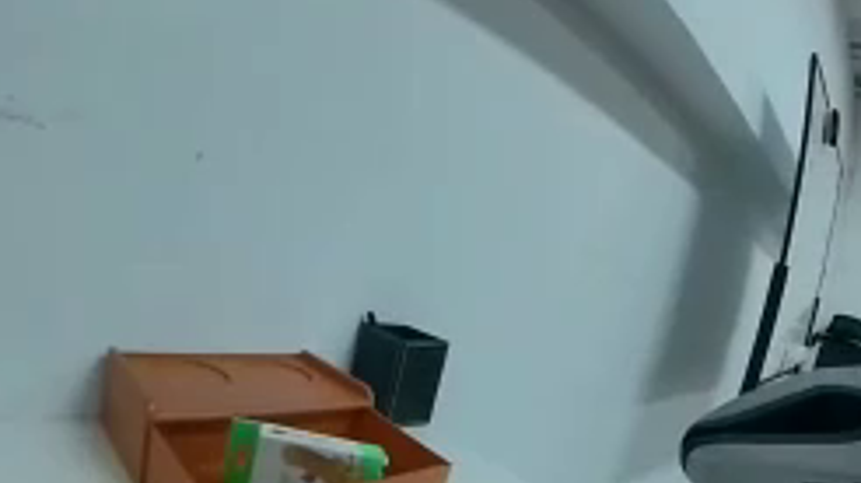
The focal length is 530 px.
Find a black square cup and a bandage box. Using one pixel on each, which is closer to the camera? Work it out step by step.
Black square cup: pixel (400, 372), depth: about 85.6 cm
Bandage box: pixel (302, 456), depth: about 54.1 cm
Compare the depths: 54.1 < 85.6
Closer to the camera: bandage box
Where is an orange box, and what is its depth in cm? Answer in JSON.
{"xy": [183, 414], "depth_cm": 55.1}
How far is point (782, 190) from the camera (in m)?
2.204
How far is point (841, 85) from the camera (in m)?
3.349
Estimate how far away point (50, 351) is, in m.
0.613
